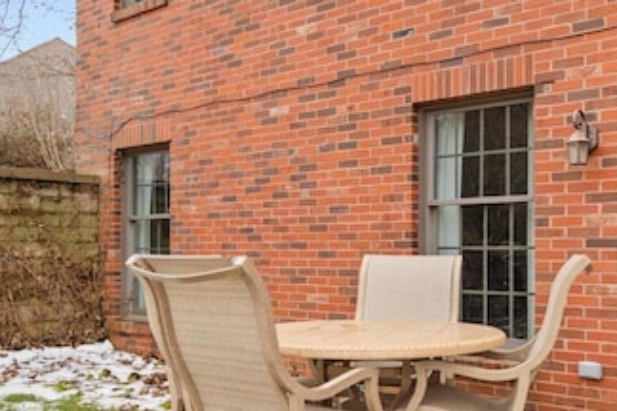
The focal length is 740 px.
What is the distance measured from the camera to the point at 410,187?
5.15 metres

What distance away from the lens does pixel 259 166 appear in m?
6.32

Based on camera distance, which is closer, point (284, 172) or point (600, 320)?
point (600, 320)

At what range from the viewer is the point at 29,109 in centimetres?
1984

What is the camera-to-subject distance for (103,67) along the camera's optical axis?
26.6ft

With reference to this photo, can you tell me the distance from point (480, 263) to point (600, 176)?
1127 mm

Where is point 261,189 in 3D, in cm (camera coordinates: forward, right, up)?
(631, -37, 13)

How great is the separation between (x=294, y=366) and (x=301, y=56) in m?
2.49

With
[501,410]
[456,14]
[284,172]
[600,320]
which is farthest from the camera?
[284,172]

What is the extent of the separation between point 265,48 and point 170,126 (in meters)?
1.47

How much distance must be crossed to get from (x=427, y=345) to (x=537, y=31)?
7.99 ft

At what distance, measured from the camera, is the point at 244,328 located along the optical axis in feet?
8.41

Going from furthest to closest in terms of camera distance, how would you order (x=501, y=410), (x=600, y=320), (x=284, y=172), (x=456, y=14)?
(x=284, y=172)
(x=456, y=14)
(x=600, y=320)
(x=501, y=410)

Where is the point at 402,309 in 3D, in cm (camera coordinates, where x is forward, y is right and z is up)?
(436, 57, -62)

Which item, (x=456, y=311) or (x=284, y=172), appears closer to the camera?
(x=456, y=311)

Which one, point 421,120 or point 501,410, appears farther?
point 421,120

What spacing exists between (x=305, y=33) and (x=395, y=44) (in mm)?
948

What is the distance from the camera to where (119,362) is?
23.9ft

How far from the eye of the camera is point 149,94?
7.53 metres

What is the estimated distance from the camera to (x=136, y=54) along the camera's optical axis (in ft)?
25.3

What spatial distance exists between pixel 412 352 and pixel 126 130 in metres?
5.56

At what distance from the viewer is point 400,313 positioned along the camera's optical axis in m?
4.35

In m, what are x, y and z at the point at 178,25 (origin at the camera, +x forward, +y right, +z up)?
(7.23, -1.20, 1.68)
